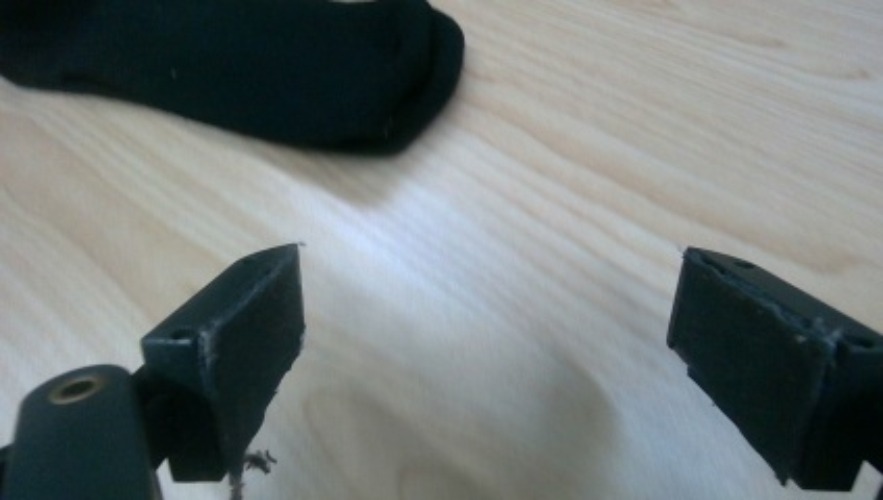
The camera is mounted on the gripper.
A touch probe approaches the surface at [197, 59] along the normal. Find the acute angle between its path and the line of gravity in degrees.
14°
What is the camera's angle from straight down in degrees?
31°
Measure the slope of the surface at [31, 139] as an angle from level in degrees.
0°
